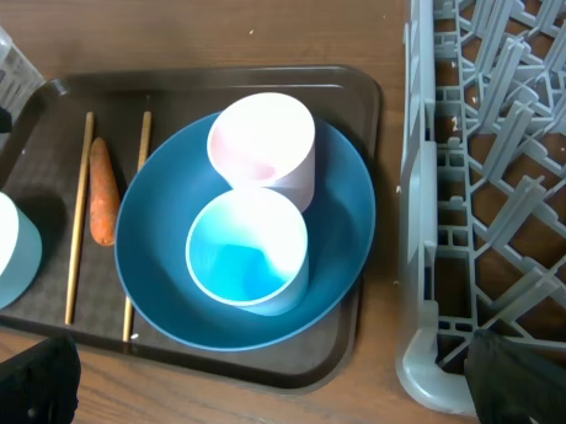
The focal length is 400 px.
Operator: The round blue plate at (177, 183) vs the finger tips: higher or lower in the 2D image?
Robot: In the 2D image, the round blue plate at (177, 183) appears higher than the finger tips.
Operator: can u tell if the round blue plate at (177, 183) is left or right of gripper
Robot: left
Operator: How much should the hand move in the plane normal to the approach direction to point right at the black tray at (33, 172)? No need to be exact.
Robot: You'd move 25 cm left and 6 cm down.
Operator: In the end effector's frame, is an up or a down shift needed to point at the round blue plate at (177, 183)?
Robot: It's down.
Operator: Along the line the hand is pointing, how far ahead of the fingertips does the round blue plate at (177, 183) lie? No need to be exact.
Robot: About 26 cm along the axis.
